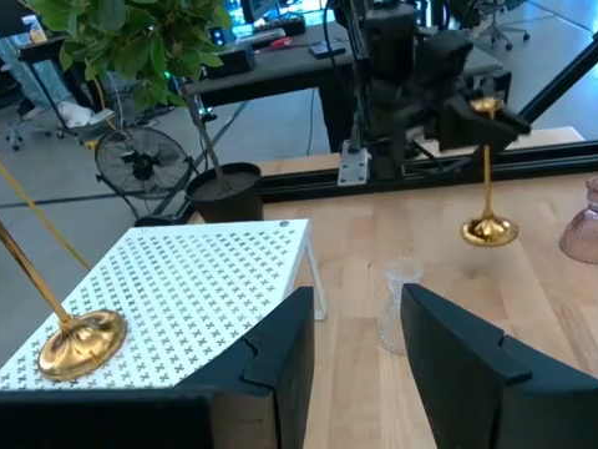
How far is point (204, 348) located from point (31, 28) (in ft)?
15.287

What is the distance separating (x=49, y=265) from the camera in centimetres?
239.1

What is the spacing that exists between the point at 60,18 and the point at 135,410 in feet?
1.679

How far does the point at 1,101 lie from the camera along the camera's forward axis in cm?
435.0

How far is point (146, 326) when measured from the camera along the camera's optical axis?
332 mm

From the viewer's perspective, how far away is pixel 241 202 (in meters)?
0.599

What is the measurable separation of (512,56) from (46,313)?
4.225 metres

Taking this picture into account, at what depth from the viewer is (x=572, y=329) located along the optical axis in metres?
0.396

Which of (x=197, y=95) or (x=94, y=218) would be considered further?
(x=94, y=218)

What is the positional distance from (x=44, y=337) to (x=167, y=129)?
349.7cm

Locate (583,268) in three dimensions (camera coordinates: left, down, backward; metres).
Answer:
(-0.338, 0.052, -0.459)

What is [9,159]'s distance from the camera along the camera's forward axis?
4190mm

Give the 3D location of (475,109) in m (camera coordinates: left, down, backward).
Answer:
(-0.186, -0.122, -0.417)

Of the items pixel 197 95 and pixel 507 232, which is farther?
pixel 197 95

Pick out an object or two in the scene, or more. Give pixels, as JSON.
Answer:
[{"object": "short gold candle stick holder", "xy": [486, 175]}]

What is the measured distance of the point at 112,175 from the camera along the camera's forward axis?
2537 mm

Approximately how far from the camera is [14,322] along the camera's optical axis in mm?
2012

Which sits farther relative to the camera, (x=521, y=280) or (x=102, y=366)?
(x=521, y=280)
